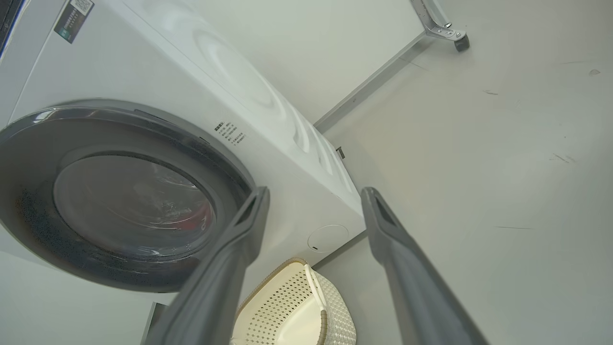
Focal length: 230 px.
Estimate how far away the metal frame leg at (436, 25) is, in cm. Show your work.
Real size ≈ 9.7 cm
Edge pixels: (427, 35), (446, 17)
Apparent size = √((446 − 427)² + (35 − 17)²) = 26 px
Depth = focal length × real size / apparent size = 230 × 9.7 / 26 = 85.8 cm
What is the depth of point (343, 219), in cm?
56.3
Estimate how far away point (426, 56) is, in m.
0.878
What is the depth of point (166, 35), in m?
0.344
